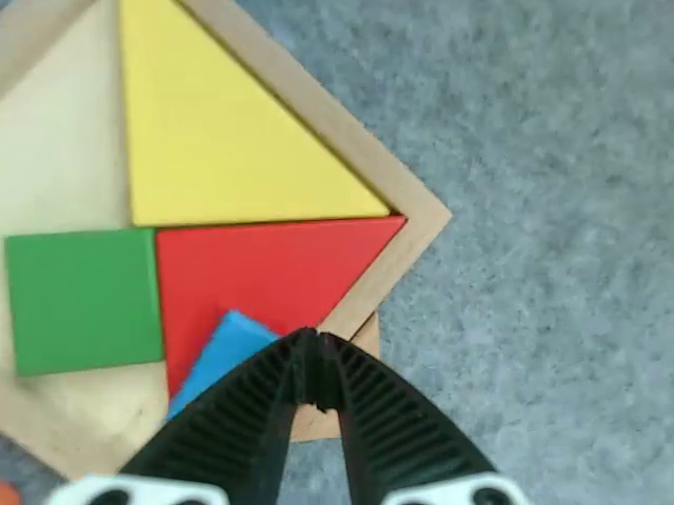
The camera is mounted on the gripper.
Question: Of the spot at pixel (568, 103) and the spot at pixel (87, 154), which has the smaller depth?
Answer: the spot at pixel (87, 154)

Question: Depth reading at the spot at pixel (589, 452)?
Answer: ~6.2 in

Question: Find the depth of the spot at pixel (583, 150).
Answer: ~6.1 in

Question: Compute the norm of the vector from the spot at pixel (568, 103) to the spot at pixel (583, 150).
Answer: ~0.6 in

